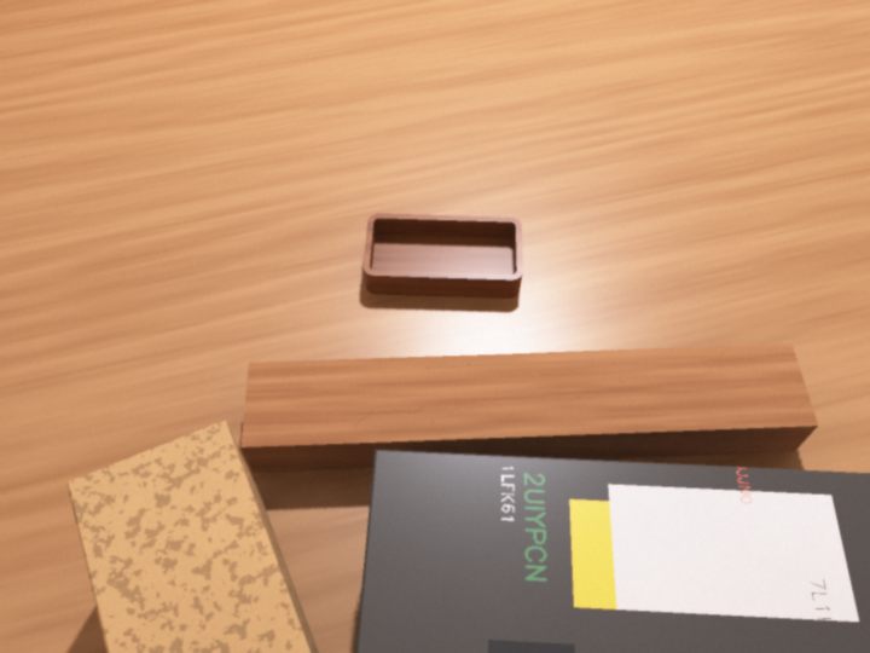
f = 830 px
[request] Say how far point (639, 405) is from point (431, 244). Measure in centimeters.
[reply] 11.8 cm
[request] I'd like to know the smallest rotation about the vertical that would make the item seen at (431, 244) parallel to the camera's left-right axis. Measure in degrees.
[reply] 2°
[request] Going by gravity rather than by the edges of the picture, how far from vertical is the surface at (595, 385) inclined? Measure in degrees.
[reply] 90°
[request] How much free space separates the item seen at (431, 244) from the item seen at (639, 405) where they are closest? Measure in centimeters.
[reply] 4.0 cm
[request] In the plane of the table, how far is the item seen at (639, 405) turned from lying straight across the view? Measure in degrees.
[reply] 2°
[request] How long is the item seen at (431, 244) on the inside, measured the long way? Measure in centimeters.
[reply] 6.1 cm
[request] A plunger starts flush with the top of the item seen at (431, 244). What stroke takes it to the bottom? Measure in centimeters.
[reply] 1.1 cm
